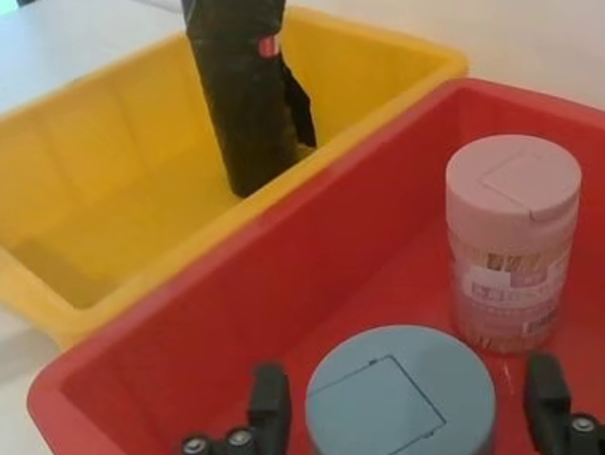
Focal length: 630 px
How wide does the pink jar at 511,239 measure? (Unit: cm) 4.5 cm or so.
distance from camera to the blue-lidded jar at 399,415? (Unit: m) It's roughly 0.157 m from the lens.
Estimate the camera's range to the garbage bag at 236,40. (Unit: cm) Maybe 30.0 cm.
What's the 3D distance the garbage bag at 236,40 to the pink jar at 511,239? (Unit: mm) Roughly 170 mm.
